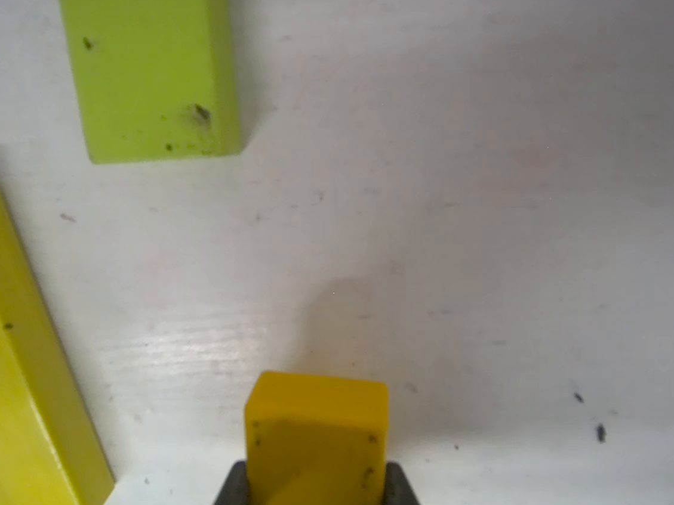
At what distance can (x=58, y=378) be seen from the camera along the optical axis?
0.342ft

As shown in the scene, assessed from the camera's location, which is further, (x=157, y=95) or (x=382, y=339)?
(x=382, y=339)

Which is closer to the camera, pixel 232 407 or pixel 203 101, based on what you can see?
pixel 203 101

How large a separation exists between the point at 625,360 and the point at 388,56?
91mm

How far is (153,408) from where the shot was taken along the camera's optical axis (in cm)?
11.3

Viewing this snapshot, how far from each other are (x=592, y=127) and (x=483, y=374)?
0.060m

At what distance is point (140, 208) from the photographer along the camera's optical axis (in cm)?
9.6

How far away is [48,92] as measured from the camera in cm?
8.9

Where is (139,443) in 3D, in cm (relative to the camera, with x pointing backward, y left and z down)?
(-11.6, 5.9, 5.3)

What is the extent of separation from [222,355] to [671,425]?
0.391ft

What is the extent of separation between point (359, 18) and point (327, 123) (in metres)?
0.021

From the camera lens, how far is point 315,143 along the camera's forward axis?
9.2 cm

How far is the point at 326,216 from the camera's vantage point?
97mm

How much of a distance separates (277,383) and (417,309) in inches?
1.55

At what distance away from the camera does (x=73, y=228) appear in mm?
98

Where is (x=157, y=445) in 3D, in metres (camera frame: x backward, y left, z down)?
(-0.116, 0.054, 0.054)

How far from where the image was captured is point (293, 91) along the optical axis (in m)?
0.090

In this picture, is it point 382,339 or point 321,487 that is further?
point 382,339

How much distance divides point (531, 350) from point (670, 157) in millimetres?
51

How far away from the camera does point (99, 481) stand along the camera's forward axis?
11.2 cm

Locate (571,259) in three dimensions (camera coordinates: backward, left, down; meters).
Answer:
(-0.100, -0.055, 0.001)
